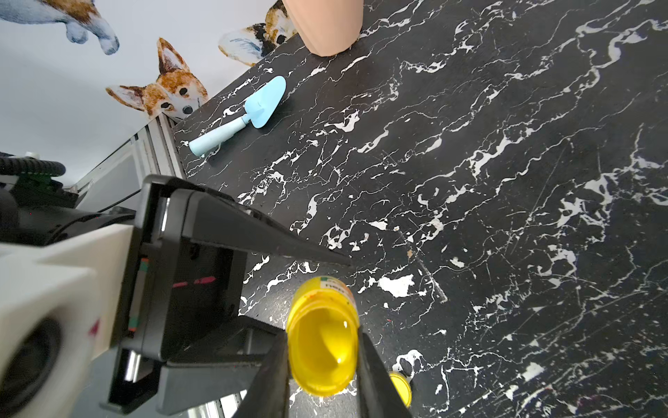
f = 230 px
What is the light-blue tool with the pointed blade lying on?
It is lying on the black surface with white marble-like veins.
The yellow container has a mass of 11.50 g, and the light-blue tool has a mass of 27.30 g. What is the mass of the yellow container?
11.50 g
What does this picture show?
A robot gripper with black fingers is at a yellow cylindrical container above a black surface with white marble-like veins, with a small light-blue trowel-shaped tool and pictures of dogs nearby.
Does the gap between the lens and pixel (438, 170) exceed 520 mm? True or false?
false
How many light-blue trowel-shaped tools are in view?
One
